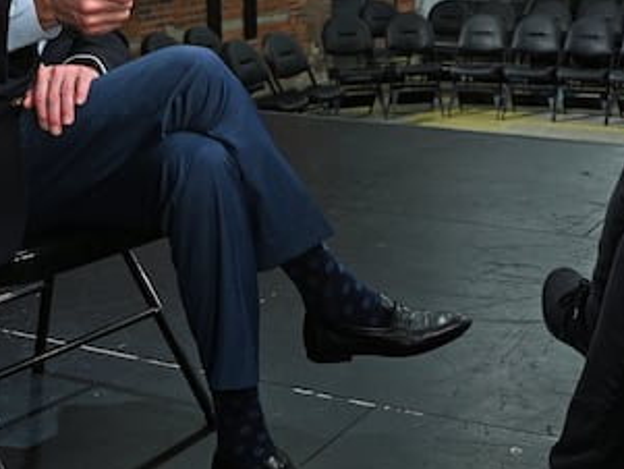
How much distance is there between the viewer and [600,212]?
4177 mm

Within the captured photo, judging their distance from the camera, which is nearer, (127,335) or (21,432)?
(21,432)

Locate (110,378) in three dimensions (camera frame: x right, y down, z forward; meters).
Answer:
(-0.45, 0.32, 2.78)

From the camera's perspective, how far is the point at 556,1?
9996mm

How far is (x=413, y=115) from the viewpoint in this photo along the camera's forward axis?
9575mm

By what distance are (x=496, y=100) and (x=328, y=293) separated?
7709mm

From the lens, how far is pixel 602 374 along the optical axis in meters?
1.59

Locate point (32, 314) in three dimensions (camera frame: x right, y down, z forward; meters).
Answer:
(-0.73, 0.20, 3.26)

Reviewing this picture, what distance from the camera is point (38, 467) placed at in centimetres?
237

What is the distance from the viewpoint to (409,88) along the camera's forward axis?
9573 mm

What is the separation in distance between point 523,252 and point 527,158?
53.0 inches

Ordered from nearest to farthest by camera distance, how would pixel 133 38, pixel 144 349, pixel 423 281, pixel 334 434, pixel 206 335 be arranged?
1. pixel 206 335
2. pixel 334 434
3. pixel 144 349
4. pixel 423 281
5. pixel 133 38

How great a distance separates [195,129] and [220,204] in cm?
15

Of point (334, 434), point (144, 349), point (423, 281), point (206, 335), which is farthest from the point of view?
point (423, 281)

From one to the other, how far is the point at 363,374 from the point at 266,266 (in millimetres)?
715

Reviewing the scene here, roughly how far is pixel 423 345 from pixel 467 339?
84cm

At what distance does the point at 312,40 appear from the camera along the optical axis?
439 inches

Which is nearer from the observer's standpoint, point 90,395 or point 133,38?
point 90,395

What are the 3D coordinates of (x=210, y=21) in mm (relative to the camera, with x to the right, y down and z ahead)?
(-836, -1766, 9775)

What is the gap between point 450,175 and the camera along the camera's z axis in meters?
4.70

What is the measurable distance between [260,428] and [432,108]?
7.89 meters

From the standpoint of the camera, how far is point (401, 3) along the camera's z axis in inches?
495

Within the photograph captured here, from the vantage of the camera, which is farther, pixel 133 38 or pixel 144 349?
pixel 133 38
